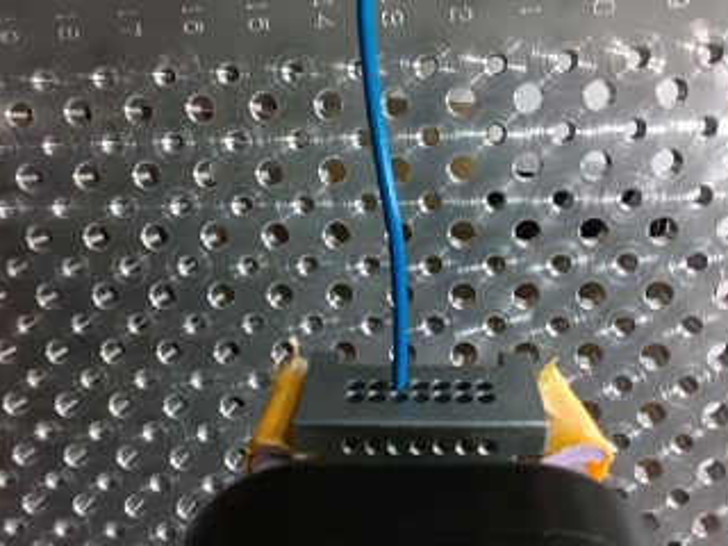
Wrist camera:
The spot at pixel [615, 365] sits 21.4 centimeters from the camera.
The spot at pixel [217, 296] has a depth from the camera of 23.4 centimeters.
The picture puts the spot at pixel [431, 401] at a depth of 10.9 centimeters.
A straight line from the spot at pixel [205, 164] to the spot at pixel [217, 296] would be 4.4 centimeters long.
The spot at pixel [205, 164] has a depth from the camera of 22.3 centimeters.
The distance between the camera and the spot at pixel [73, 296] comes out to 24.0 centimeters.
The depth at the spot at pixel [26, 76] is 22.5 centimeters.
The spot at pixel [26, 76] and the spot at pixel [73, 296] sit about 7.2 centimeters from each other.
